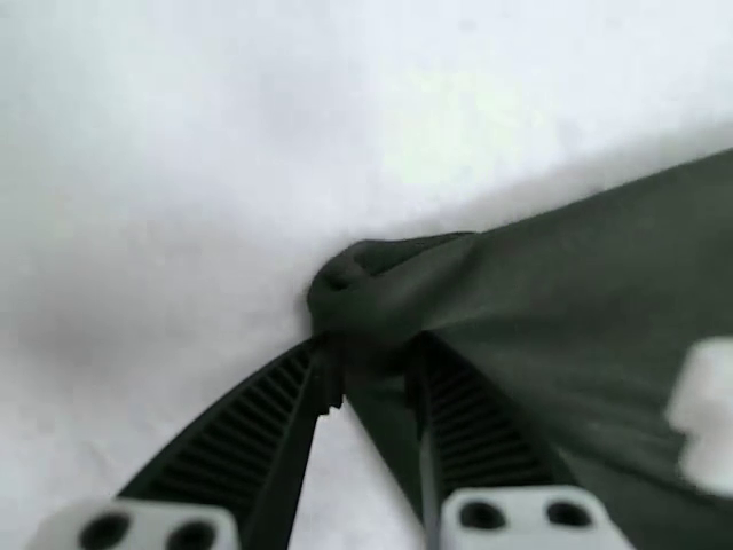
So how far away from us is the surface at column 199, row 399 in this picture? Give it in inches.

5.5 inches.

